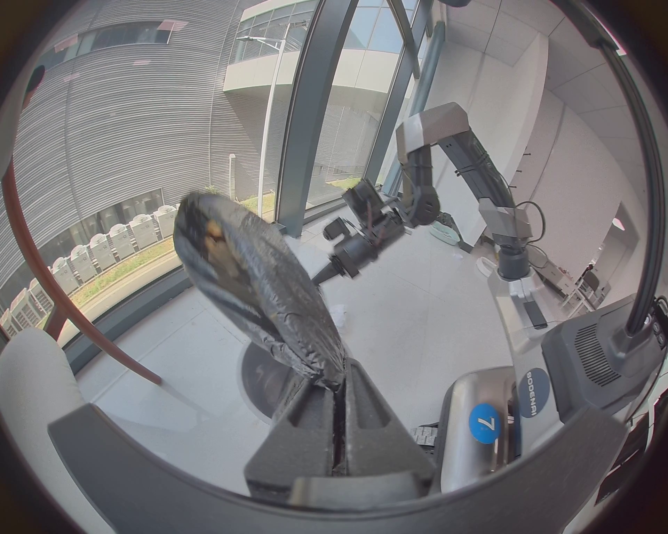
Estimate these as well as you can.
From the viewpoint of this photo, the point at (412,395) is 20 inches away.
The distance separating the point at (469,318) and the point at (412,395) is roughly 27 inches.
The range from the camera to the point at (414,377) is 23 inches.
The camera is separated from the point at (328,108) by 38 inches.
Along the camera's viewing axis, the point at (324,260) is 39 inches out.
